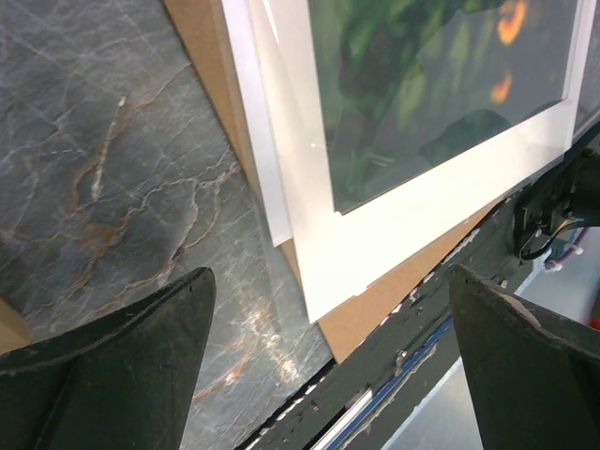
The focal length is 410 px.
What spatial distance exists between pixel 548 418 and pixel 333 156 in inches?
5.24

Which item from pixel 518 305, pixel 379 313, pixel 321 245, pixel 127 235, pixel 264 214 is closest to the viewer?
pixel 518 305

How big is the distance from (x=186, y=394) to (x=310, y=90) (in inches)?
4.70

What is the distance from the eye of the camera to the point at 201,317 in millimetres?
137

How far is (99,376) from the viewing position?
0.263 feet

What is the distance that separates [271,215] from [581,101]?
32.9 centimetres

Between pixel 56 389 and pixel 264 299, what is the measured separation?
122 millimetres

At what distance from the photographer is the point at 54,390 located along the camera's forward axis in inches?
2.67

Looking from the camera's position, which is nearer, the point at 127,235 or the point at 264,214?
the point at 127,235

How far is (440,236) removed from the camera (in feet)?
0.858

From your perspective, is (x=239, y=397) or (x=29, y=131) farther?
(x=239, y=397)

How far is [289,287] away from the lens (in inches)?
7.66

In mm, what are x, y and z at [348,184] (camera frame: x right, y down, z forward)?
(24, -20, 195)

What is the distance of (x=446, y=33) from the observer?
20.3cm

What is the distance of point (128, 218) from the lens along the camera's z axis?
5.52 inches

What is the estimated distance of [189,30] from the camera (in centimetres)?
13.1

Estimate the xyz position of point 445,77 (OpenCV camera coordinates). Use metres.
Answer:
(0.080, -0.081, 0.214)

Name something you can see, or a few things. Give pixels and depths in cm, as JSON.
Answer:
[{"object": "board", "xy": [371, 313], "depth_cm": 24.2}]
